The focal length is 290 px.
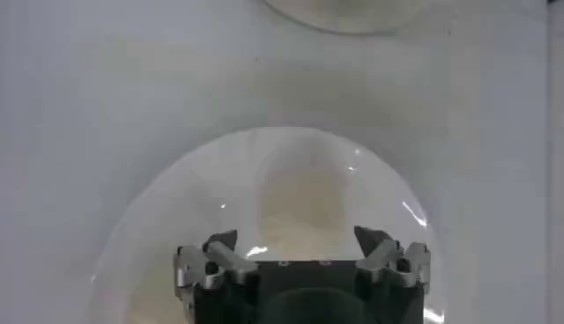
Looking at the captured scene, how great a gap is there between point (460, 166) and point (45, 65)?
406 millimetres

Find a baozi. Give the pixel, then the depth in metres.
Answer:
(304, 198), 0.265 metres

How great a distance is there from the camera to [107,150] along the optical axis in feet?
0.77

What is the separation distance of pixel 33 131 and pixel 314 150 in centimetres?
22.8

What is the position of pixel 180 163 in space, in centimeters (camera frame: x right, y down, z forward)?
(-8.2, -0.2, 22.7)

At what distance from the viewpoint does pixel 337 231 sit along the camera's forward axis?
273 millimetres

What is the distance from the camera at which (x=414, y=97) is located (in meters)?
0.31

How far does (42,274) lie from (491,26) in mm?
516

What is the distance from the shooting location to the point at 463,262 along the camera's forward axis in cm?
30.7

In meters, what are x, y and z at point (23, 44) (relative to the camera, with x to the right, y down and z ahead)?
(-0.209, -0.097, 0.228)

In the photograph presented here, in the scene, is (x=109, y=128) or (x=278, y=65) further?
(x=278, y=65)

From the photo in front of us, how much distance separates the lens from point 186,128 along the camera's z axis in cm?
25.2

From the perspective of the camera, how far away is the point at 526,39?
0.35 meters

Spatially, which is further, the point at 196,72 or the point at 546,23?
the point at 546,23

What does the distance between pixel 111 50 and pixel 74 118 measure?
0.07 metres

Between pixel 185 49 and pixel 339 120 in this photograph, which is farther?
pixel 339 120

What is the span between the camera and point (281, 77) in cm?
27.5

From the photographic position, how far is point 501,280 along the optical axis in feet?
1.04
